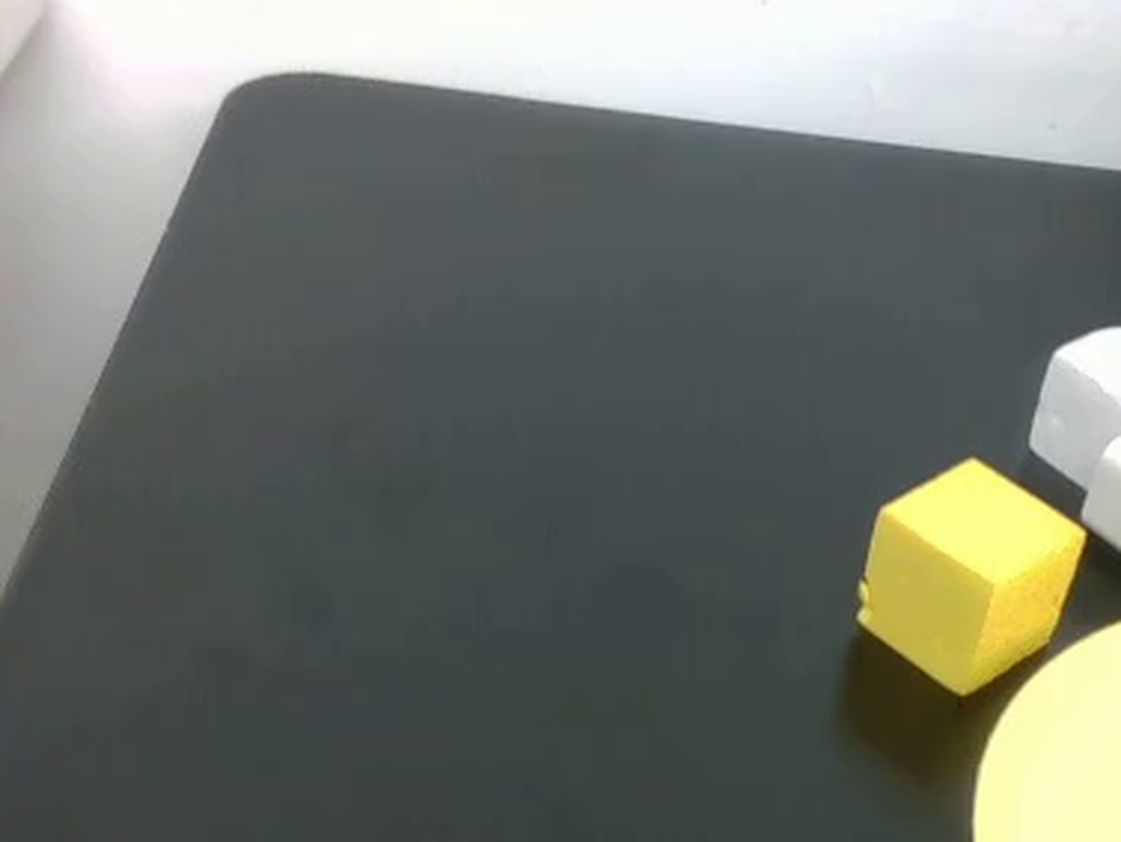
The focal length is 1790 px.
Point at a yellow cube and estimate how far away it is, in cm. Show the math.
Pixel: (973, 560)
Edges: (878, 520), (1051, 631)
Size in the image = √((1051 − 878)² + (631 − 520)²) = 206 px
True size ≈ 5.2 cm
Distance = focal length × true size ÷ size in the image = 1790 × 5.2 ÷ 206 = 45.2 cm
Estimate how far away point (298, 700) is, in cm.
40.1
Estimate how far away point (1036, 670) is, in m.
0.44
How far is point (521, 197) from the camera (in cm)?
60.0
